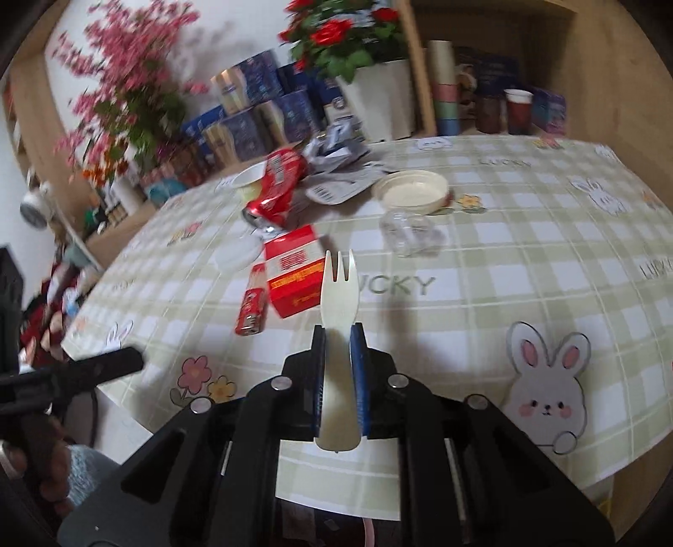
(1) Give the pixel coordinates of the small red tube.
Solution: x=253, y=309
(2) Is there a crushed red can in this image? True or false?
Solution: True.
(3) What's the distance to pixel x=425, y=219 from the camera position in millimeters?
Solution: Approximately 225 millimeters.
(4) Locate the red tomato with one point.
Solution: I don't see the red tomato anywhere in the frame.
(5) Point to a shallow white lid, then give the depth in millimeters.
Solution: x=412, y=191, 307 millimeters
